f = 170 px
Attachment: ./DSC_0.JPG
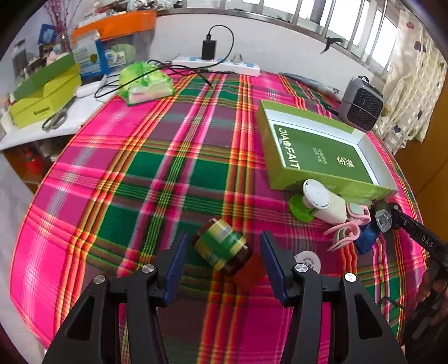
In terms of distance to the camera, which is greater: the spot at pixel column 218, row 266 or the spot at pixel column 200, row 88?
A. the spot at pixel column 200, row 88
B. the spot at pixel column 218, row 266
A.
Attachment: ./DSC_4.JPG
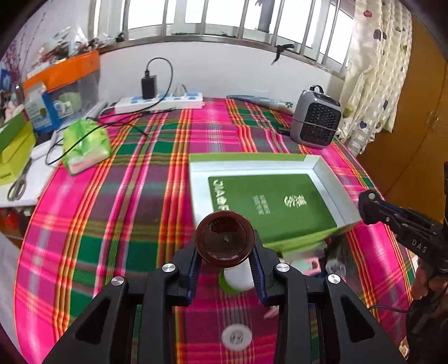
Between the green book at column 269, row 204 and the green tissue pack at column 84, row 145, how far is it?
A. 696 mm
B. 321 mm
B.
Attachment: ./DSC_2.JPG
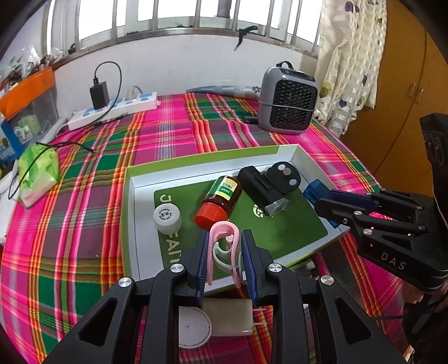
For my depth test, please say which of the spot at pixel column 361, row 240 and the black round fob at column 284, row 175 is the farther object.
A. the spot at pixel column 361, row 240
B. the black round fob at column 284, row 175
B.
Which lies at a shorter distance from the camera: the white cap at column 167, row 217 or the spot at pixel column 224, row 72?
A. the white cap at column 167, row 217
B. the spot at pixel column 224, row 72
A.
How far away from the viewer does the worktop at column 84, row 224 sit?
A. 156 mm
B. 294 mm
A.
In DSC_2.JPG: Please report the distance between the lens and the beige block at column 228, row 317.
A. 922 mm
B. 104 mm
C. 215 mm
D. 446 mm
B.
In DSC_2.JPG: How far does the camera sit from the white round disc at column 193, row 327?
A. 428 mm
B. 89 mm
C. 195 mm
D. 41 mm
B.
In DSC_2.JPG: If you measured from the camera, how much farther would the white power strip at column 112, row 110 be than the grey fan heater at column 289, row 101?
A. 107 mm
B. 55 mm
B.
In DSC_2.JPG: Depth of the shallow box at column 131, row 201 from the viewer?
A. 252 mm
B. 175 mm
B.
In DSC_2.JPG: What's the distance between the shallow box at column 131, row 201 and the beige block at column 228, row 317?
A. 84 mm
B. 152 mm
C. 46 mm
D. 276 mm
B.
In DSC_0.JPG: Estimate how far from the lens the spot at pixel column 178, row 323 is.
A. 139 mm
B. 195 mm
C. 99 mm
C.
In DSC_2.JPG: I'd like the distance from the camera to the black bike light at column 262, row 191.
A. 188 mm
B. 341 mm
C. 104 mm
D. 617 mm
A.
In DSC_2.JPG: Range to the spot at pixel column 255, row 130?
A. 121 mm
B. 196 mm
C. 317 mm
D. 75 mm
C.
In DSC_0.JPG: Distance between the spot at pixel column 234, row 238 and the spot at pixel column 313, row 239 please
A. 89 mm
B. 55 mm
A.
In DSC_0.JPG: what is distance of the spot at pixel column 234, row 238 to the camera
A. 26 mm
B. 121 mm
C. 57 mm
B.
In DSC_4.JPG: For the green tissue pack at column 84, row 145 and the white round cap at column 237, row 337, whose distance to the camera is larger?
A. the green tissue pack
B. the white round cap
A.
